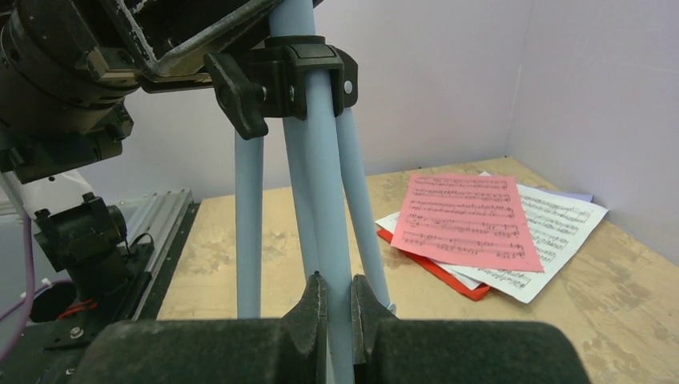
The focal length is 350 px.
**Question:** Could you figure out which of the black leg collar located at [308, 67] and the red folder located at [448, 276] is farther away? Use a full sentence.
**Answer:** Between the red folder located at [448, 276] and the black leg collar located at [308, 67], the one that lies farther from the camera is the red folder.

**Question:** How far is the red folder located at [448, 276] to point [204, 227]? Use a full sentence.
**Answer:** The real-world distance between the red folder located at [448, 276] and point [204, 227] is approximately 0.436 m.

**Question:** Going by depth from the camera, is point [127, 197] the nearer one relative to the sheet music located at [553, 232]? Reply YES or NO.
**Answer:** NO

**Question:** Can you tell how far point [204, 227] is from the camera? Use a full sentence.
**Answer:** The distance between the camera and point [204, 227] comes out to 0.639 m.

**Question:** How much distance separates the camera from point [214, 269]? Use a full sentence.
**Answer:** Point [214, 269] sits 0.534 m from the camera.

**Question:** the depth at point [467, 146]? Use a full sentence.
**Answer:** Point [467, 146] is at a depth of 0.804 m.

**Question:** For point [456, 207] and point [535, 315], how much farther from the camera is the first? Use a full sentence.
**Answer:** Subtracting the depth of point [535, 315] from that of point [456, 207] gives 0.215 m.

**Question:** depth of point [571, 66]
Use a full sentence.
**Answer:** Point [571, 66] lies at roughly 0.608 m from the camera.

